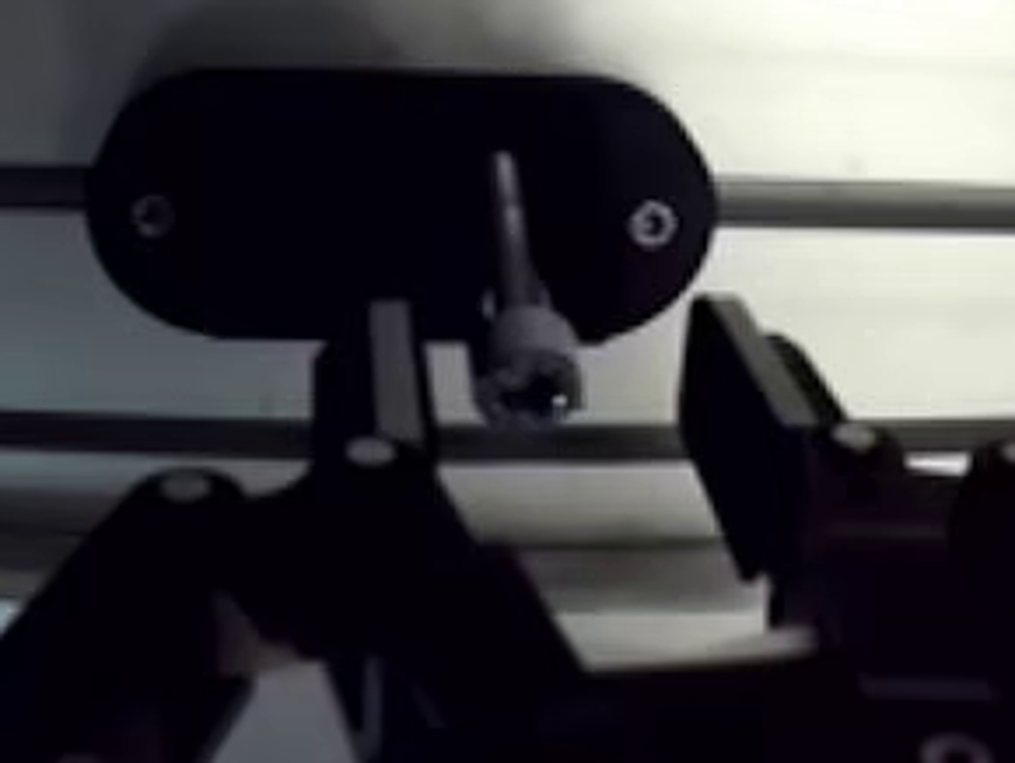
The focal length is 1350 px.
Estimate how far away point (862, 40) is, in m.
0.21
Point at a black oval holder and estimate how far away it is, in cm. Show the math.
Location: (278, 201)
Edges: (85, 201), (718, 209)
Span in pixels = sqrt((718 - 85)^2 + (209 - 201)^2) = 633 px
Real span: about 10.5 cm
Distance from the camera = focal length * real span / span in pixels = 1350 * 10.5 / 633 = 22.4 cm
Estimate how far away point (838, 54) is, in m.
0.21
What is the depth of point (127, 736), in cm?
10.6
